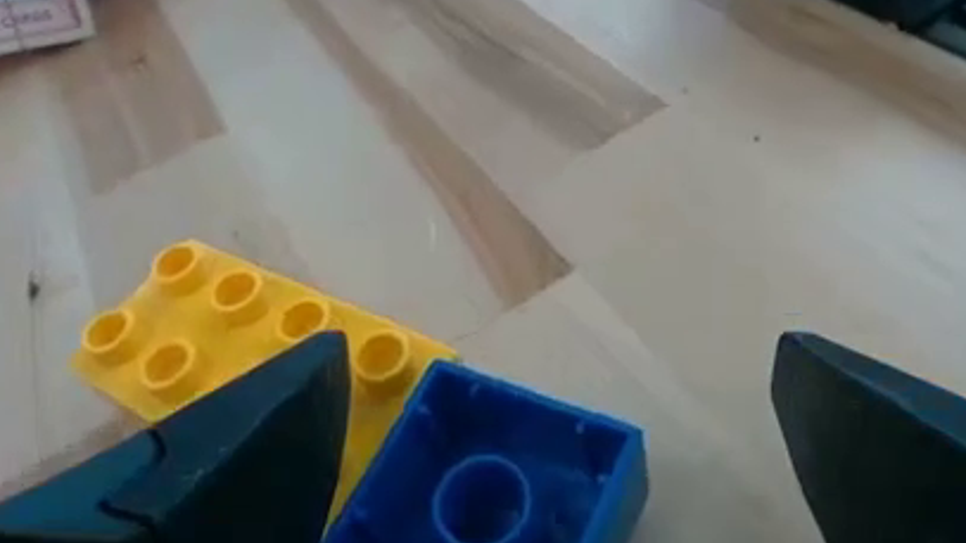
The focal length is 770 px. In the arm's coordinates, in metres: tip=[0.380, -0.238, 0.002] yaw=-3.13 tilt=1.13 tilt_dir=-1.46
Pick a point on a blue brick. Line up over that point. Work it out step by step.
Blue brick: at (480, 513)
Going straight down, the gripper lands at: (587, 416)
Offset right in the picture ≈ -0.014 m
Offset up in the picture ≈ -0.018 m
Picture right, in the arm's axes = (cos(yaw), sin(yaw)) = (cos(-3.13), sin(-3.13)) = (-1.000, -0.012)
Picture up, in the arm's axes = (-sin(yaw), cos(yaw)) = (0.012, -1.000)
Move = offset right * picture right + offset up * picture up = -0.014 * (-1.000, -0.012) + (-0.018) * (0.012, -1.000) = (0.014, 0.018) m
New position = tip + move = (0.380, -0.238) + (0.014, 0.018) = (0.394, -0.220) m
Length of the move = sqrt(0.014^2 + 0.018^2) = 0.023 m
Lined up before moving (within 0.02 m)? 0.023 >= 0.02, so no
